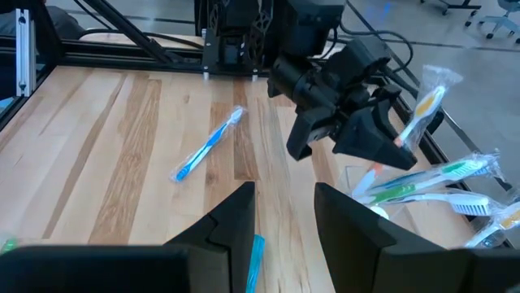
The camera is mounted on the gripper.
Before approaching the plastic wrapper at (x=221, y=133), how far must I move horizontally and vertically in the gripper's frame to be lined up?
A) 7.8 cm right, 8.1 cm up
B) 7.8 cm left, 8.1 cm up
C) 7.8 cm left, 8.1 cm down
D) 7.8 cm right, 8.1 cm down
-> C
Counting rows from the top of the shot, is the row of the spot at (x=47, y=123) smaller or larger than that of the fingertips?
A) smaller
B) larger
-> A
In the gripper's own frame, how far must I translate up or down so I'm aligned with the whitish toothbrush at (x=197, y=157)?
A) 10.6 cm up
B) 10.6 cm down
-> B
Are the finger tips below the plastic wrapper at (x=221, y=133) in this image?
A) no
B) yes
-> B
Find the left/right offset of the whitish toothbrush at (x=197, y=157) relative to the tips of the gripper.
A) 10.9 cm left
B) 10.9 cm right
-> A
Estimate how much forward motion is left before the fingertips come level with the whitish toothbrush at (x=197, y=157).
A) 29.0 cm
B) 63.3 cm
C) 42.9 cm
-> A
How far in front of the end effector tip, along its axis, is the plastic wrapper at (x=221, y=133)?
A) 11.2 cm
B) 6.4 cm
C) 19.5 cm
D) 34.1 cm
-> D
